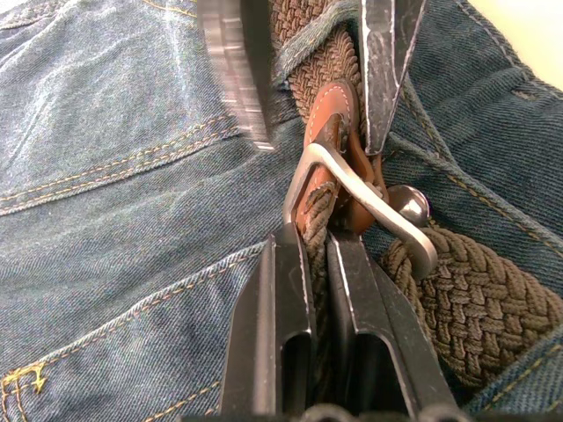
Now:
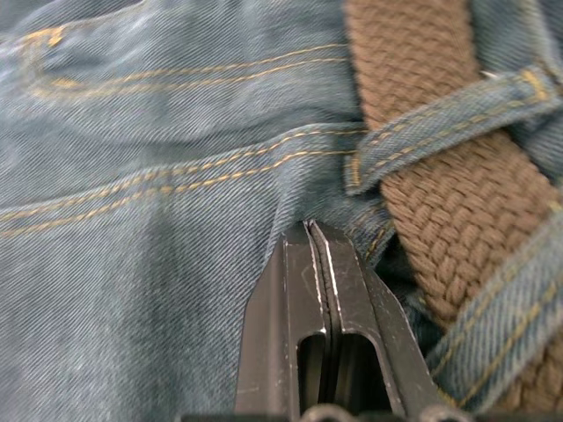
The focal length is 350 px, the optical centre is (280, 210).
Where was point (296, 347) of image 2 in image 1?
on the gripper
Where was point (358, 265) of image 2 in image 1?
on the gripper
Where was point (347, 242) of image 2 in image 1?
on the gripper
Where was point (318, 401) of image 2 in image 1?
on the gripper
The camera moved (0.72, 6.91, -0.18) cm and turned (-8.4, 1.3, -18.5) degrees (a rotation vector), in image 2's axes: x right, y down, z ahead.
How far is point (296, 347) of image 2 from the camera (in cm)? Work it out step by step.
Same point in image 1: it moves with the camera, so can't triangulate
Estimated depth ≈ 5.6 cm
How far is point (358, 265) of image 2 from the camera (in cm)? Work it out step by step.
Same point in image 1: it moves with the camera, so can't triangulate
Estimated depth ≈ 7.0 cm
